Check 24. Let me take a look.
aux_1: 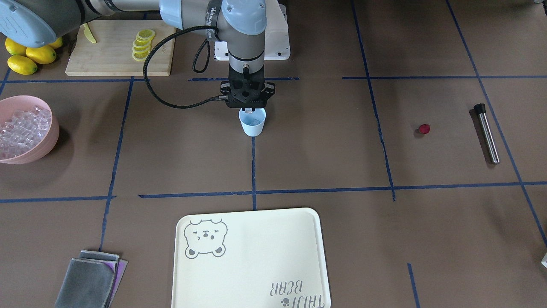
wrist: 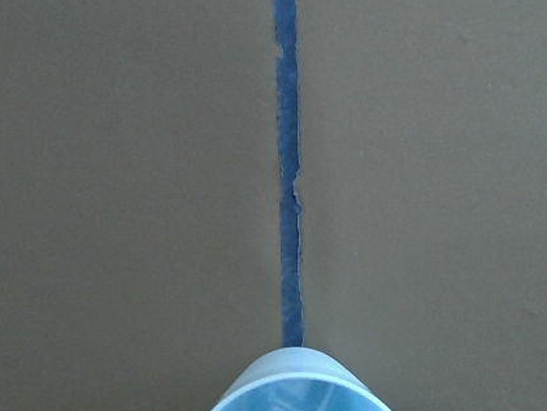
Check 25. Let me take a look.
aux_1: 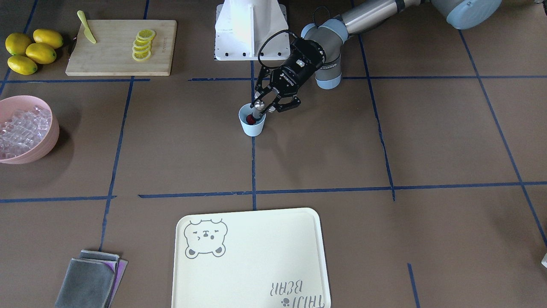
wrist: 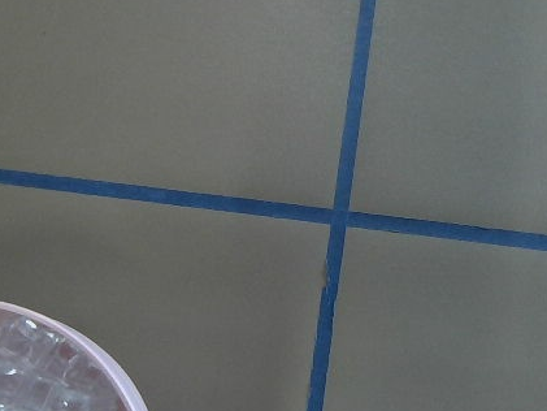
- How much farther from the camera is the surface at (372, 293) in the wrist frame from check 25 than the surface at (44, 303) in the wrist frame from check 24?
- 11.1 cm
